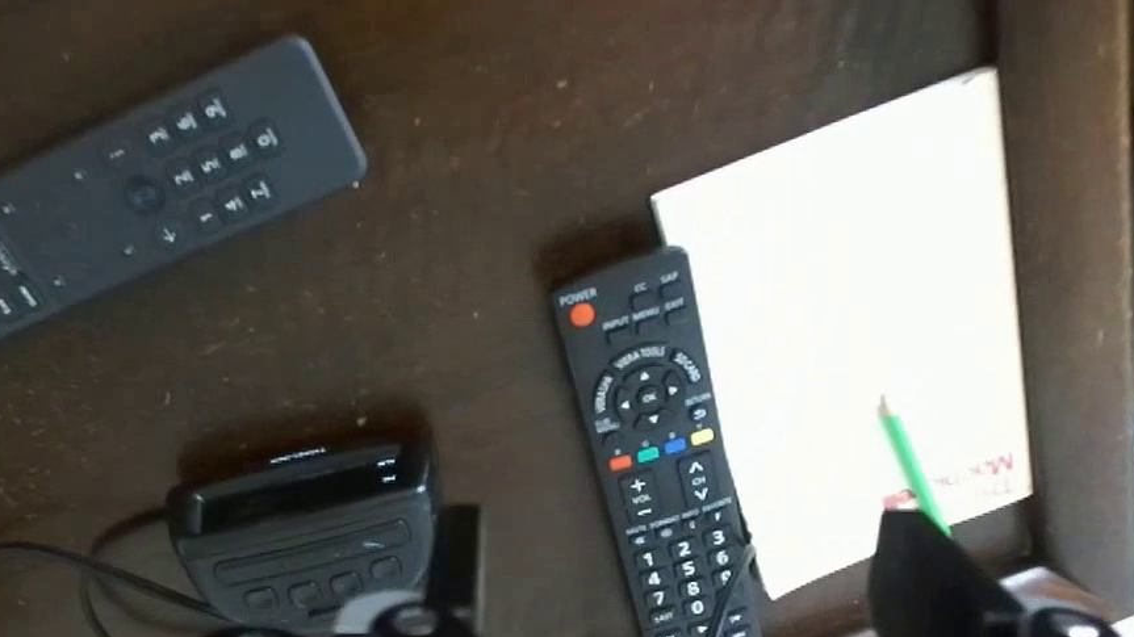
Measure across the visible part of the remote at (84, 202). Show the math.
Physical size ≈ 4.6 cm
Edge pixels: (58, 145), (122, 281)
Size in pixels = √((122 − 58)² + (281 − 145)²) = 150 px
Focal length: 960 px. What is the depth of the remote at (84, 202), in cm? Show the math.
Depth = focal length × physical size / size in pixels = 960 × 4.6 / 150 = 29.4 cm
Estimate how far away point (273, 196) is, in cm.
31.6
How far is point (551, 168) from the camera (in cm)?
33.3
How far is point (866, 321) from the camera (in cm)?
36.8
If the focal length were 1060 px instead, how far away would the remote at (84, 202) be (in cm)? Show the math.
Depth = focal length × physical size / size in pixels = 1060 × 4.6 / 150 = 32.5 cm
